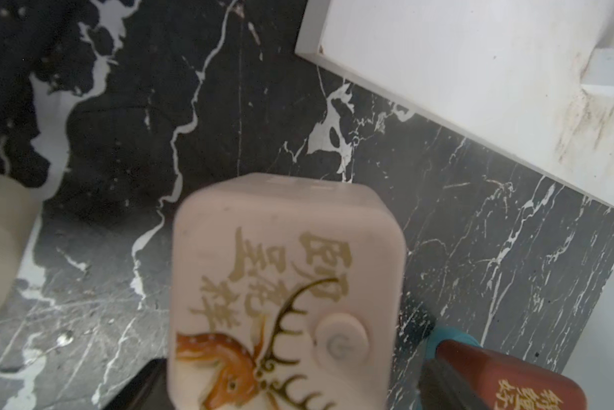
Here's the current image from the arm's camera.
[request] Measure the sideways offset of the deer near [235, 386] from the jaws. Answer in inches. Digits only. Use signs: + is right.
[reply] -0.6
